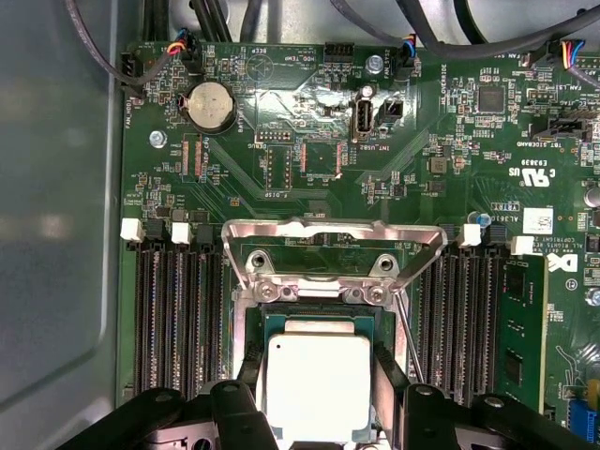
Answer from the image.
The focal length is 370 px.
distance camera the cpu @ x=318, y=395 153 mm
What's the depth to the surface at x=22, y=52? 108 mm
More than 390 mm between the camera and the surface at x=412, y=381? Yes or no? no
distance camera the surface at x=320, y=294 163 mm
